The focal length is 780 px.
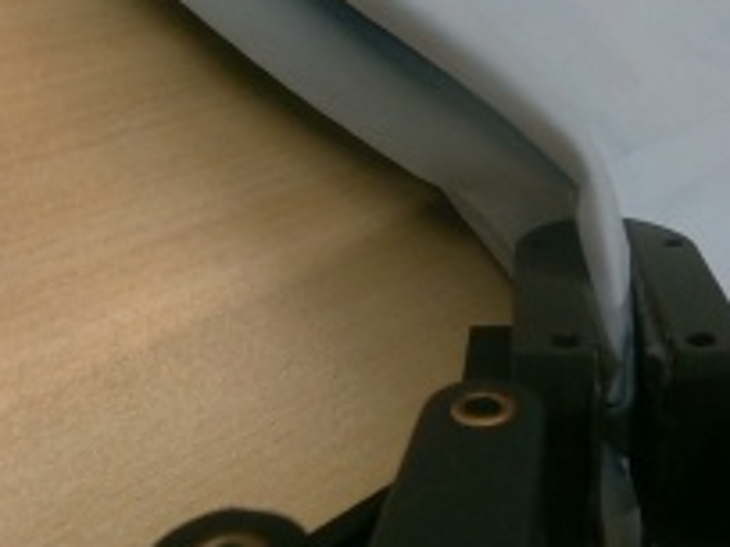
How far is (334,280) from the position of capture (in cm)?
12.4

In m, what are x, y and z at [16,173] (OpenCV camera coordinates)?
(-0.047, -0.014, 0.119)

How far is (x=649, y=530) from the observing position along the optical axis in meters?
0.081

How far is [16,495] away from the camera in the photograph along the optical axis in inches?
4.05

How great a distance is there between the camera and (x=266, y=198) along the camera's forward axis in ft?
0.416

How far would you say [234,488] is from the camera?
0.109 metres

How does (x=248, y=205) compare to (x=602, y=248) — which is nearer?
(x=602, y=248)

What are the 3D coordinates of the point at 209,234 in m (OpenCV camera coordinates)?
(-0.022, -0.006, 0.122)

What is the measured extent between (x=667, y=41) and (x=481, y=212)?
82 millimetres

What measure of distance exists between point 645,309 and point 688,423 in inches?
0.60

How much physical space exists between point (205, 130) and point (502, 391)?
7.4cm

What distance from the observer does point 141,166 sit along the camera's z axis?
0.406ft

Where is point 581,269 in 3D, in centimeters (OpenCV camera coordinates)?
(2.7, 0.0, 9.3)

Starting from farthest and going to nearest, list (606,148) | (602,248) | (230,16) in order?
(606,148), (230,16), (602,248)

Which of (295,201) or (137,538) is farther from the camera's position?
(295,201)

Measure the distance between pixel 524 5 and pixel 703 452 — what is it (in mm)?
112

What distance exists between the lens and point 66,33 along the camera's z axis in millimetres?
130

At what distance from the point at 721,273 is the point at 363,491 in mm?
78

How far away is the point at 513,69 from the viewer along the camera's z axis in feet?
0.315

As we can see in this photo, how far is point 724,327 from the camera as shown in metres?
0.077

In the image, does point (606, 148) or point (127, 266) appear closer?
point (127, 266)

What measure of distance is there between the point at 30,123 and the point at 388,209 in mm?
52

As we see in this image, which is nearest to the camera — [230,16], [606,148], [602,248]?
[602,248]
